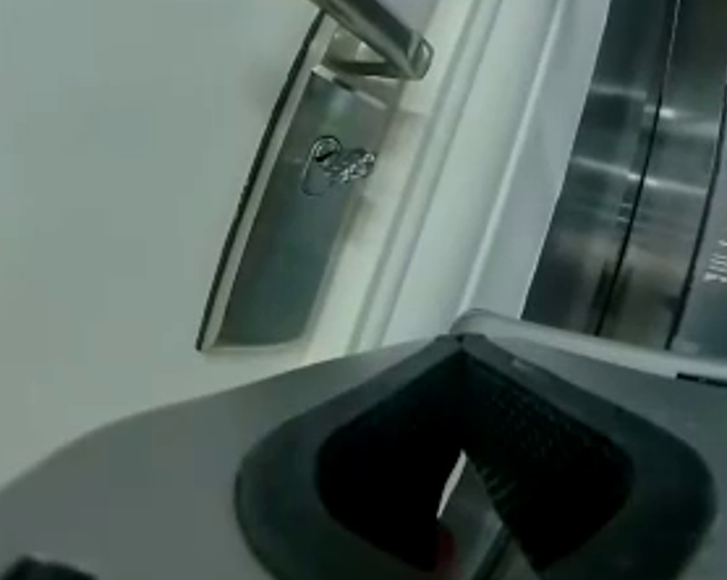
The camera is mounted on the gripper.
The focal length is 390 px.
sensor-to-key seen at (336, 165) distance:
0.24 meters.
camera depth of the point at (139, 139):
0.17 meters.
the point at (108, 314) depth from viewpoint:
0.20 meters.
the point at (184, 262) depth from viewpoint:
0.22 meters.
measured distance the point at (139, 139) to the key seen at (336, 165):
0.11 meters.
